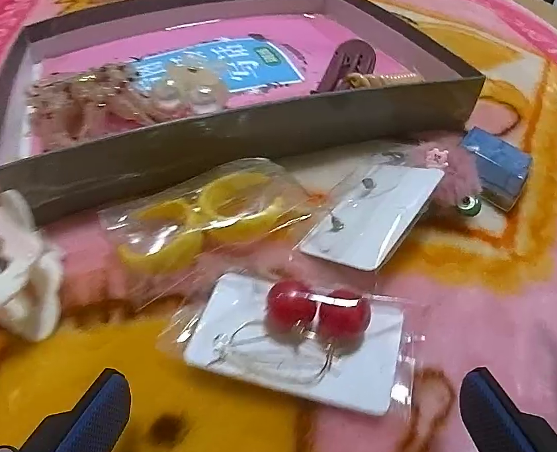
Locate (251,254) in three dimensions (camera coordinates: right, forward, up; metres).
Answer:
(-0.011, 0.169, -0.012)

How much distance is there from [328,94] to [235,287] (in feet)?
0.357

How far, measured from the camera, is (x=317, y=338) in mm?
133

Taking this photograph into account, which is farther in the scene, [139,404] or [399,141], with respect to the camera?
[399,141]

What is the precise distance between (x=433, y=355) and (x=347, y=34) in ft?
1.039

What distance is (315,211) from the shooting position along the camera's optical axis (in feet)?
0.596

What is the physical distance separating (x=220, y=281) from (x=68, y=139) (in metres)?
0.125

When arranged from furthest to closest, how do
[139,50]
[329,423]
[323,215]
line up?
[139,50] > [323,215] > [329,423]

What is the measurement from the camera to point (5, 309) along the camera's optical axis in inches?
4.60

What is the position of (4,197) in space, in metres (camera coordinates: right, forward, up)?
(-0.117, 0.145, 0.015)

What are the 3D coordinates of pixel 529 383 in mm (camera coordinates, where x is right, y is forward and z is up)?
(103, 135, -63)

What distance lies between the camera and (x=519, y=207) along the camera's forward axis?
0.680 ft

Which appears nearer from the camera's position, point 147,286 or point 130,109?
point 147,286

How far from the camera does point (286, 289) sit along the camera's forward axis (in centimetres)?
13.3

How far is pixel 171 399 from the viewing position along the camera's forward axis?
12.6 cm

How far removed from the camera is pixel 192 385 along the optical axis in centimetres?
13.0

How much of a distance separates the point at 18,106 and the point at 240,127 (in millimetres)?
175

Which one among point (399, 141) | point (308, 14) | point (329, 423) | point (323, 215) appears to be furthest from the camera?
point (308, 14)

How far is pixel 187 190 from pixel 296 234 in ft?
0.170

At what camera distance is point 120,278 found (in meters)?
0.159

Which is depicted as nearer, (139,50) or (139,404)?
(139,404)

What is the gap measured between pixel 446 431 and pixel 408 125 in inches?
7.12

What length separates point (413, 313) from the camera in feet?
0.502
